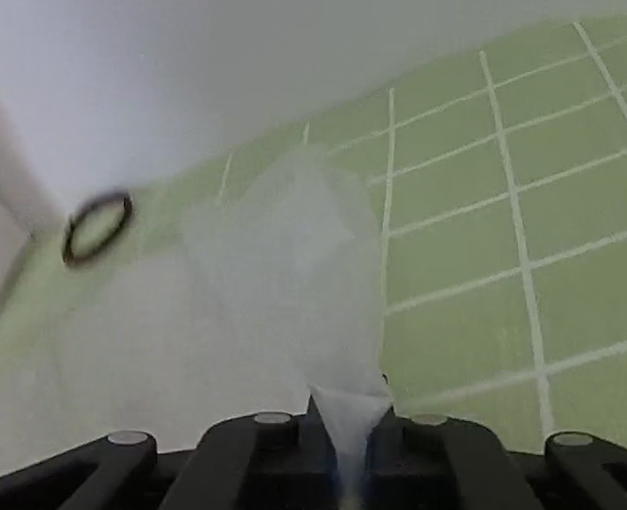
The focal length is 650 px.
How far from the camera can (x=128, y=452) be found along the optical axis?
0.084m

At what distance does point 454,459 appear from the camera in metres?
0.084

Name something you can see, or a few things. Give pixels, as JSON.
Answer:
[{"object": "shopping bag", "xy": [299, 264]}]

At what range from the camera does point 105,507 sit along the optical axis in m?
0.070

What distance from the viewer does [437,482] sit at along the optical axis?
0.088 meters
